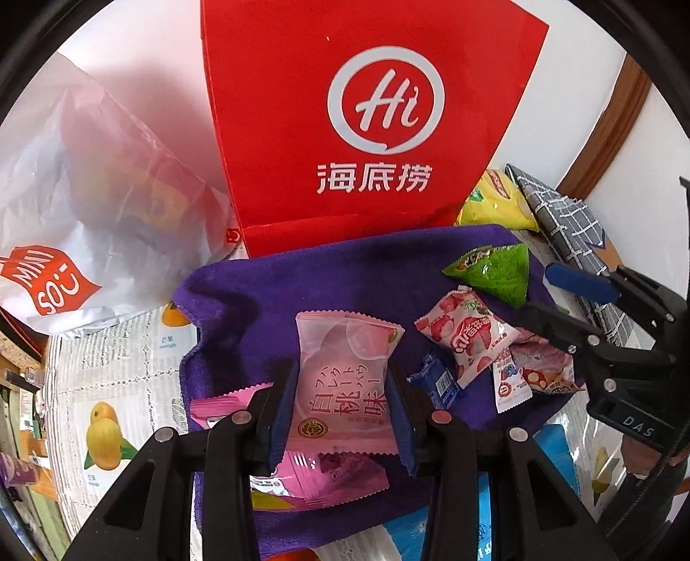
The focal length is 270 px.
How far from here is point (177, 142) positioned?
0.615 ft

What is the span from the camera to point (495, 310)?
237 millimetres

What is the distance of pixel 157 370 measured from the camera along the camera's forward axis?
0.594 ft

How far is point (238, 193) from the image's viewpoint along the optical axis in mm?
172

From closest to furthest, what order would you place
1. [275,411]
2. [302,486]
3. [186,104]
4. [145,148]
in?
[275,411], [302,486], [145,148], [186,104]

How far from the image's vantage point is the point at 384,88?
126mm

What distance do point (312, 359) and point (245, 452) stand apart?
2.24 inches

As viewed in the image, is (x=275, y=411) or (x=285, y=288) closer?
(x=275, y=411)

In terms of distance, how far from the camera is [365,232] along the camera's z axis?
0.240 meters

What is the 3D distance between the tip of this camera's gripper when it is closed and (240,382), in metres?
0.094

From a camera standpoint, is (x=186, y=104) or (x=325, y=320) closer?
(x=325, y=320)

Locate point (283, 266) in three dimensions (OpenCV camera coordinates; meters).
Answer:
(-0.047, -0.027, 0.212)

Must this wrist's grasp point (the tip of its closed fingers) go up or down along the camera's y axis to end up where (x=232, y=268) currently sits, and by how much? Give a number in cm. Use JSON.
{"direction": "up", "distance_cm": 6.0}

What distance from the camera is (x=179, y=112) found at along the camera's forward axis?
0.535 ft

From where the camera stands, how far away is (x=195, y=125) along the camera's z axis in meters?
0.181

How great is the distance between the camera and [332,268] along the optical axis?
0.231m

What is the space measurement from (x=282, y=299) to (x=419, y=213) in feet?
0.490

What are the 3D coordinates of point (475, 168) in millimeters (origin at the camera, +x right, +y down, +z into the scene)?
(123, -120, 197)

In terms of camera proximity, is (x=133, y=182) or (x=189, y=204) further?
(x=189, y=204)

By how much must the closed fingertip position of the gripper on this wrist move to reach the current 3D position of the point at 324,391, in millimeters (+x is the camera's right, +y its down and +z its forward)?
(-6, 3, -25)

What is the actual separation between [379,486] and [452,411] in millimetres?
83

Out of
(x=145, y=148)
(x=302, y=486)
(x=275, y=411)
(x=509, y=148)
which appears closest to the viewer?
(x=275, y=411)

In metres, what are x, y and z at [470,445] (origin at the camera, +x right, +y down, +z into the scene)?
(0.037, 0.042, 0.061)

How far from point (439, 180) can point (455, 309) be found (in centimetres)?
11.3

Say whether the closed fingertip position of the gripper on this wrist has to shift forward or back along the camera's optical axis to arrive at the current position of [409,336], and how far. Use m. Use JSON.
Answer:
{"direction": "forward", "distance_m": 0.090}

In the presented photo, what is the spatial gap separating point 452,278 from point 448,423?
0.208 meters

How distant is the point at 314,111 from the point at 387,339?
141 millimetres
